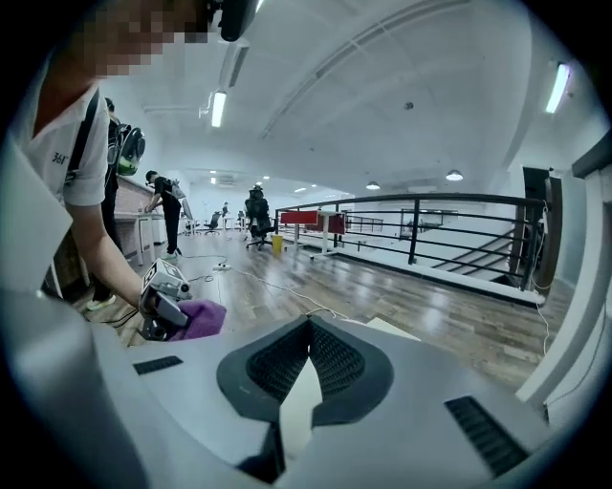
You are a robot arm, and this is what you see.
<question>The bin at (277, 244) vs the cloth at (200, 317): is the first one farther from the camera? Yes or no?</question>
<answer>yes</answer>
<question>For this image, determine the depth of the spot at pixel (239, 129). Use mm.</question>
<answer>3162</answer>
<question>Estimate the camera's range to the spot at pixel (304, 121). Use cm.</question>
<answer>319.8</answer>
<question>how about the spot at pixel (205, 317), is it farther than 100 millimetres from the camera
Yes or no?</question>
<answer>yes</answer>
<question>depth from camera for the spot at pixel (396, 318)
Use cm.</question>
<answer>80.0</answer>
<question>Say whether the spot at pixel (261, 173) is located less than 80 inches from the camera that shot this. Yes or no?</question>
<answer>no</answer>
